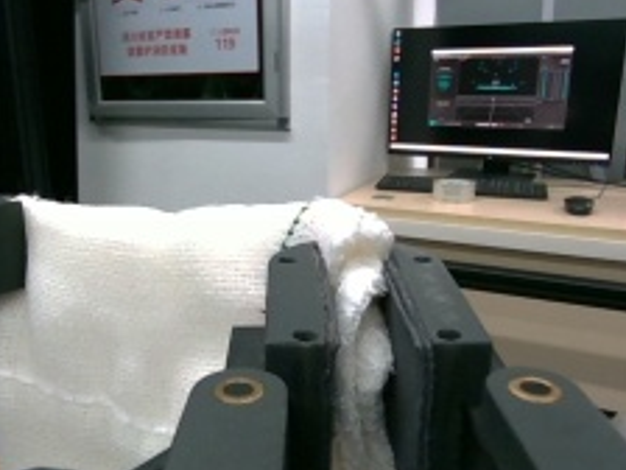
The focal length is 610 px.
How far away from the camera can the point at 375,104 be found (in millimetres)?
1710

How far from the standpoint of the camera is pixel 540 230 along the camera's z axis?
1.292 meters

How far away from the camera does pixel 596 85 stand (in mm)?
1562

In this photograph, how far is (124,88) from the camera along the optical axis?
1668 millimetres

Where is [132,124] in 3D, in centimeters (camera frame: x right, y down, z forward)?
(-50.5, -30.8, 169.6)

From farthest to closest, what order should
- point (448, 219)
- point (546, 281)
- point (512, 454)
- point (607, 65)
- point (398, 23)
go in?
point (398, 23) > point (607, 65) > point (448, 219) > point (546, 281) > point (512, 454)

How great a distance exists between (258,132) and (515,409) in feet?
4.915

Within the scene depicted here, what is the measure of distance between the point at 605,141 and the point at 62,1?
1.372m

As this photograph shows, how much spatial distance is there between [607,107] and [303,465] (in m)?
1.697

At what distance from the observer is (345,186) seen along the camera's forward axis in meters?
1.583

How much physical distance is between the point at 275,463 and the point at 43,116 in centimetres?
161.6

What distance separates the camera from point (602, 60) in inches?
60.72

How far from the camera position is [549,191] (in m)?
1.599

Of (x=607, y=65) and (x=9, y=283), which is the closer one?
(x=9, y=283)

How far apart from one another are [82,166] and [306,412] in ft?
6.182

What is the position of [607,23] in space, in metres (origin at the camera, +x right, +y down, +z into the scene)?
(0.722, -0.516, 1.519)

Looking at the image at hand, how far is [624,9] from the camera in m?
1.668

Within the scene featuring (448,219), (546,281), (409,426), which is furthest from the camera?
(448,219)

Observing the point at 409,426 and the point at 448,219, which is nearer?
the point at 409,426

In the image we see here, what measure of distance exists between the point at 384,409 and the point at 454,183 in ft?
4.777

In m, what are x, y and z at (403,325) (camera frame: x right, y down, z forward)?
(0.013, 0.013, 0.085)

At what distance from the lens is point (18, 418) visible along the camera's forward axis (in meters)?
0.159

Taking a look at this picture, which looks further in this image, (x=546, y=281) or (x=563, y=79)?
(x=563, y=79)
